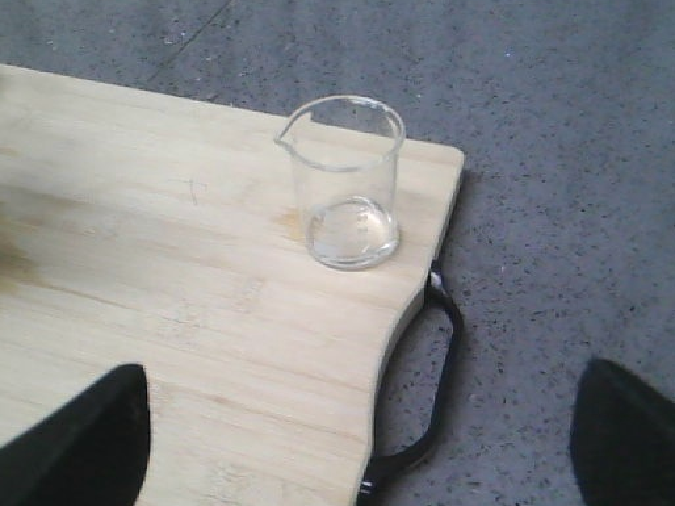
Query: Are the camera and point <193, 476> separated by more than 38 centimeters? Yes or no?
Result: No.
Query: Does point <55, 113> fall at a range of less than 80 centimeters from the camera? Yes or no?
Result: Yes.
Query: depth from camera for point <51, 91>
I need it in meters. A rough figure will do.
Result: 0.39 meters.
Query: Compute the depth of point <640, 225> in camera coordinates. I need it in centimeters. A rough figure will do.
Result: 32 centimeters.
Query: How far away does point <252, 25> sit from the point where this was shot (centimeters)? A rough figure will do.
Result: 48 centimeters.
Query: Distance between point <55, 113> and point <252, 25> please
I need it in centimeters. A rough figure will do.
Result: 17 centimeters.
